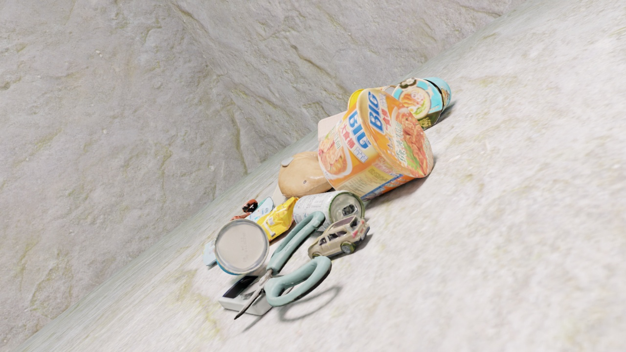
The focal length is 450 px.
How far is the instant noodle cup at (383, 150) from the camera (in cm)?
66.9
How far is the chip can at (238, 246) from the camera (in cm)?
65.9
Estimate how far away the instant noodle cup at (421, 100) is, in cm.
95.9
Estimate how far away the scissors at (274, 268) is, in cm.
53.6
